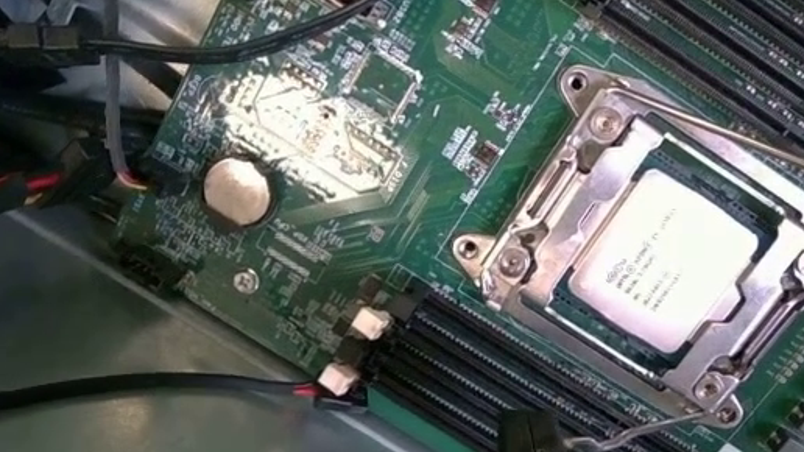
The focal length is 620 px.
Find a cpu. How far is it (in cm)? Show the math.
Location: (667, 264)
Edges: (621, 328), (712, 203)
Apparent size = sqrt((712 - 621)^2 + (328 - 203)^2) = 155 px
Physical size ≈ 4.2 cm
Distance from the camera = focal length * physical size / apparent size = 620 * 4.2 / 155 = 16.8 cm
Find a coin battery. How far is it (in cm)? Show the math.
Location: (239, 189)
Edges: (206, 171), (271, 211)
Apparent size = sqrt((271 - 206)^2 + (211 - 171)^2) = 76 px
Physical size ≈ 2.2 cm
Distance from the camera = focal length * physical size / apparent size = 620 * 2.2 / 76 = 17.9 cm
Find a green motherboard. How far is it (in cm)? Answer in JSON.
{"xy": [373, 88], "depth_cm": 17.3}
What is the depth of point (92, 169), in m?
0.152
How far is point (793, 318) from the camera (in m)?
0.175
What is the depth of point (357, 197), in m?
0.181
